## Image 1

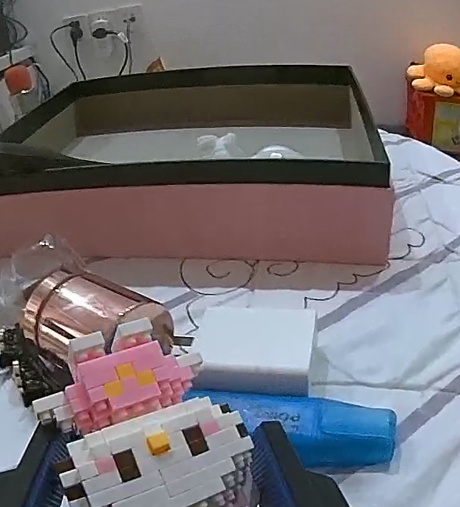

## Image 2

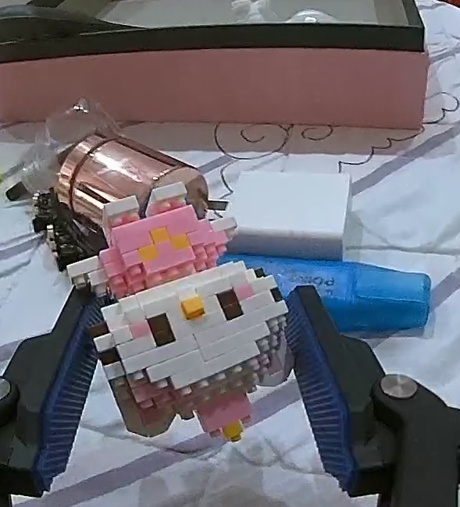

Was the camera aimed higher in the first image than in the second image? yes
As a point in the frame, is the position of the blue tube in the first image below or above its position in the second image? below
